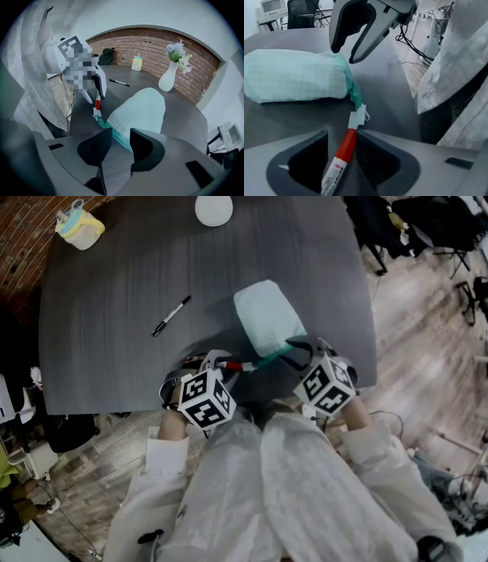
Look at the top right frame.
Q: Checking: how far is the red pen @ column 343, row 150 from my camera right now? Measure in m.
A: 0.117 m.
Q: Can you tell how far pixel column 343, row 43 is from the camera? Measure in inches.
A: 6.3 in.
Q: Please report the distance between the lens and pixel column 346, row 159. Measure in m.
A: 0.114 m.
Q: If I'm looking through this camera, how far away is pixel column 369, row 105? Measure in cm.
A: 17.5 cm.
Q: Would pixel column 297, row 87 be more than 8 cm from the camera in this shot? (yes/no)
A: Yes.
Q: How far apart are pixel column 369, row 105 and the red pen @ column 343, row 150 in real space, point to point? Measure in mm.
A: 81 mm.
